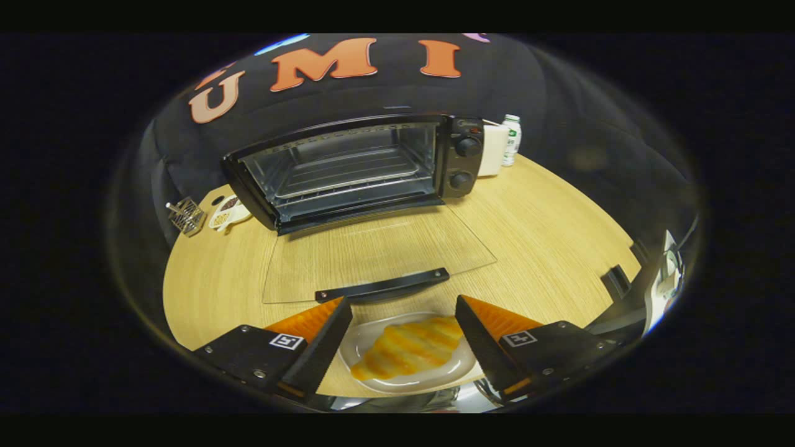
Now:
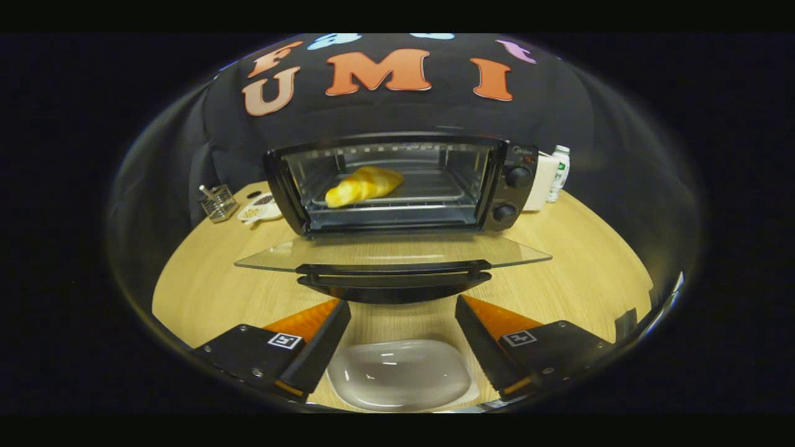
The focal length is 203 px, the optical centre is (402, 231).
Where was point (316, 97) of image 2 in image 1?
[261, 95]
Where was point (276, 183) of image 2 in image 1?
[237, 184]
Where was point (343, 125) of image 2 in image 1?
[293, 118]
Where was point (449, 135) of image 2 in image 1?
[396, 116]
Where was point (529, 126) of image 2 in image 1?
[479, 96]
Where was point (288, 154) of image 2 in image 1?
[244, 156]
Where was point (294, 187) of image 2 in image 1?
[256, 185]
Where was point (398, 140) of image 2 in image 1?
[348, 127]
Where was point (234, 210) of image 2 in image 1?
[203, 219]
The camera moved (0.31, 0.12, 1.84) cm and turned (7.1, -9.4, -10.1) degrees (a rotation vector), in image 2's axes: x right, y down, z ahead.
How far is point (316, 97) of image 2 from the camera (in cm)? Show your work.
Match in image 1: (261, 95)
Lens distortion: too large to triangulate
Depth ~ 50.6 cm
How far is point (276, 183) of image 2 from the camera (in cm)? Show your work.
Match in image 1: (237, 184)
Lens distortion: too large to triangulate
Depth ~ 24.3 cm
